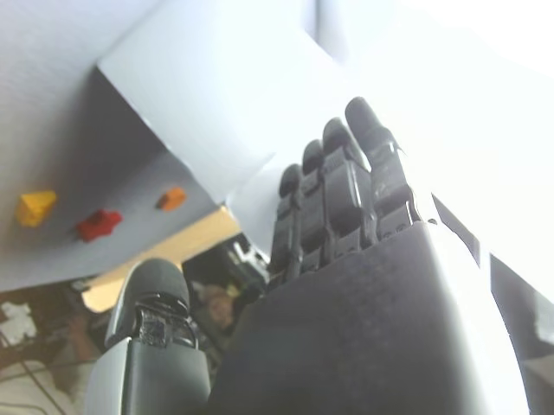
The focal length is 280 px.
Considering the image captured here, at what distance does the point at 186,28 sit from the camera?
0.775ft

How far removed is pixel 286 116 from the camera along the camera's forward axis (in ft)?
0.729

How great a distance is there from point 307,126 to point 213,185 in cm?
8.6

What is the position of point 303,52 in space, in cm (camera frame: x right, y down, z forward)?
(0.6, -13.5, 22.8)

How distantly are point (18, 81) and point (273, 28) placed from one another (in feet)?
0.655

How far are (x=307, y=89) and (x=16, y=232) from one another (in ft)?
1.237

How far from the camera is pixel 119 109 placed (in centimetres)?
29.8

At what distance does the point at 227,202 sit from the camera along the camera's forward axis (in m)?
0.218

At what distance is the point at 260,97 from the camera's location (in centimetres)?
22.5

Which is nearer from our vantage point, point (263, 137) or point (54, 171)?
point (263, 137)

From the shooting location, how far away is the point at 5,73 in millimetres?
198

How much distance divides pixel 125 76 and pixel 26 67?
66 mm

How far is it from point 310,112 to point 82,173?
0.288 m

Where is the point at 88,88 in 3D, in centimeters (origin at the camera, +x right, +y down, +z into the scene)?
(-18.8, -12.0, 25.5)

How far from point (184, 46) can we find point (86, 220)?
0.314 meters

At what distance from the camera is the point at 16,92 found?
0.214 meters

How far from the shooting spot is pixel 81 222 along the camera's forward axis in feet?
1.348

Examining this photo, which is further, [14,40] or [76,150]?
[76,150]

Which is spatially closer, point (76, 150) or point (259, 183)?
point (259, 183)

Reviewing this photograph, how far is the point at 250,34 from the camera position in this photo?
23.2 centimetres

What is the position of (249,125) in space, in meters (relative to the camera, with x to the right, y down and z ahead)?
(-0.036, -0.074, 0.222)
